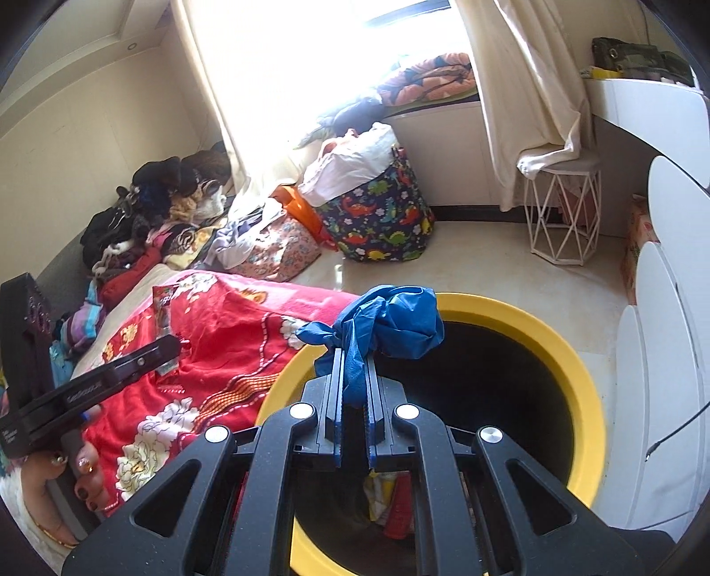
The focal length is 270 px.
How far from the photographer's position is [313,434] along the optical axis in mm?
74

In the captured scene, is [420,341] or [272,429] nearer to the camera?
[272,429]

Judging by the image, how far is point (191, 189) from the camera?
146.9cm

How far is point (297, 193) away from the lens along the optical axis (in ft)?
5.41

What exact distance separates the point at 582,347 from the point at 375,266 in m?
1.01

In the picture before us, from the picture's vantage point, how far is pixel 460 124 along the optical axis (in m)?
1.02

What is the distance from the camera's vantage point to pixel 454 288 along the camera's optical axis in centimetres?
104.5

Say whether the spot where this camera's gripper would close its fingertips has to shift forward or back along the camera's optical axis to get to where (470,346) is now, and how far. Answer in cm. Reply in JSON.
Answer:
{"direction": "forward", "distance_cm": 11.5}

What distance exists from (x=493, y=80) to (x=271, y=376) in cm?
116.1

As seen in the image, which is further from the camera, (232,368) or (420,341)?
(232,368)

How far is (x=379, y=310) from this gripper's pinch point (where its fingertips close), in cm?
2.9

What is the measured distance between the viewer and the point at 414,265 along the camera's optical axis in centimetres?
125.4

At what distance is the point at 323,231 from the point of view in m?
1.75

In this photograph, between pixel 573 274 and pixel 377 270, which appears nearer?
pixel 573 274

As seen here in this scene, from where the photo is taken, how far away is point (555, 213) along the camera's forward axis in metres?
1.03

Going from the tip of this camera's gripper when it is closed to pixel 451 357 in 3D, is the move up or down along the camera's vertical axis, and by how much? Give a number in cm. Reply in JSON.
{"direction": "down", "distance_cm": 3.2}

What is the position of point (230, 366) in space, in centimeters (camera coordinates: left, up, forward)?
(16.8, -10.4, 33.7)

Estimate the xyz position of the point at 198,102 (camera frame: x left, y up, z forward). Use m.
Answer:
(1.468, 1.784, 1.795)

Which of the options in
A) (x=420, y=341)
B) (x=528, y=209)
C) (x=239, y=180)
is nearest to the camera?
(x=420, y=341)

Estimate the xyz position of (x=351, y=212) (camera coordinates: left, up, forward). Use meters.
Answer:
(0.008, 0.342, 1.154)

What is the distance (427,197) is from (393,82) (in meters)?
0.66

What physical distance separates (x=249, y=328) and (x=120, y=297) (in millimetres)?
1454

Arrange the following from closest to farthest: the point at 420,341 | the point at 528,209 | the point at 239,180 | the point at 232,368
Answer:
the point at 420,341 → the point at 232,368 → the point at 528,209 → the point at 239,180

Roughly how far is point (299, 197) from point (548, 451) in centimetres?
172.2

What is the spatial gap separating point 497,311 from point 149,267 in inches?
72.08

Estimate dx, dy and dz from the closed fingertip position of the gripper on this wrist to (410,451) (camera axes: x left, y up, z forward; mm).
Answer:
(-15, -10, -61)

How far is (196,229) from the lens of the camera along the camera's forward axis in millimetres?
1590
